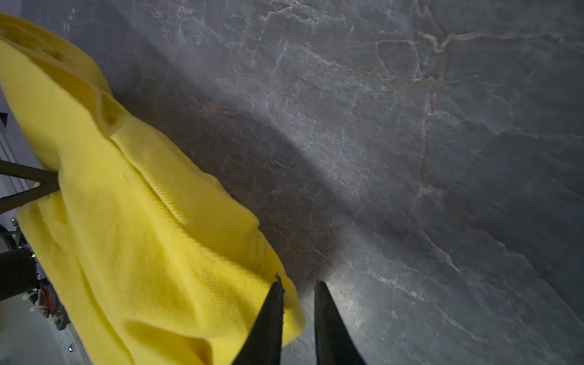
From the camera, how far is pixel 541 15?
83 millimetres

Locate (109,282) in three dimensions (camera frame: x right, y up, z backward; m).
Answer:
(-0.124, -0.063, -0.146)

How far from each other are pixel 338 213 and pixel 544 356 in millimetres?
106

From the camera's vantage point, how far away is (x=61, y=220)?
0.755ft

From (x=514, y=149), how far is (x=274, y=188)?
124mm

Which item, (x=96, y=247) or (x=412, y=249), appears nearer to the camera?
(x=412, y=249)

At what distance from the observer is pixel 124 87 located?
211 millimetres

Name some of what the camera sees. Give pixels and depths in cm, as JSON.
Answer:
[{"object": "worktop", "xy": [417, 156], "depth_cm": 10.7}]

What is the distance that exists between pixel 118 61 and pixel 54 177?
0.134m

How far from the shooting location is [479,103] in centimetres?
9.4

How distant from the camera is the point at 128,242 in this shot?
0.145 metres

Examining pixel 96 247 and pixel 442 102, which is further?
pixel 96 247

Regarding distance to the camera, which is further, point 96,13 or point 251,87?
point 96,13

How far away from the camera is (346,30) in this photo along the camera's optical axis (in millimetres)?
115

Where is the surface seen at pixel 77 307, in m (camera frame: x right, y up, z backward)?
(-0.218, -0.119, -0.221)

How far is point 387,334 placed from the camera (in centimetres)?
12.3

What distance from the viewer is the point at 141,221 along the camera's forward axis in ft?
0.467
